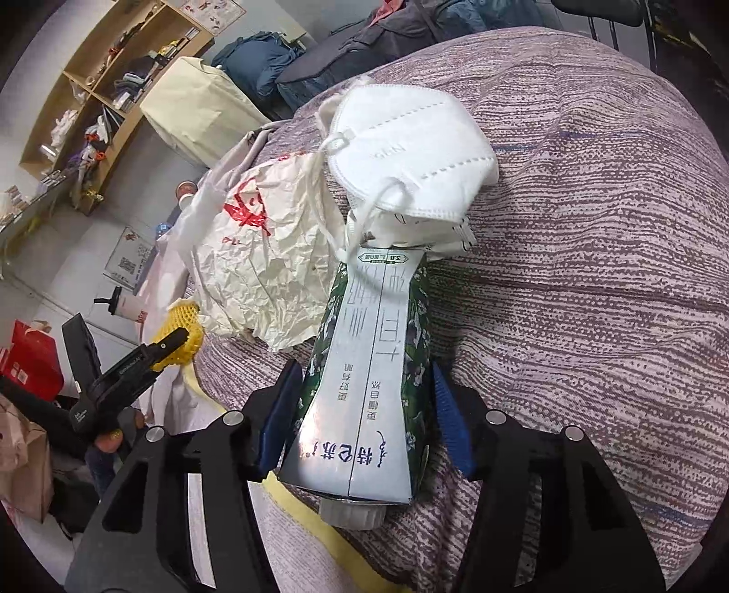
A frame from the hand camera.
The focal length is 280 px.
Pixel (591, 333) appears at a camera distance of 8.5 centimetres.
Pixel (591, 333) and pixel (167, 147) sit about 225.2 centimetres from each other.
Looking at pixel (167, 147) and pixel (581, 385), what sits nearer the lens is pixel (581, 385).
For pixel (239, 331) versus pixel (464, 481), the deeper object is pixel (239, 331).
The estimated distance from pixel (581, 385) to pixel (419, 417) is 6.1 centimetres.
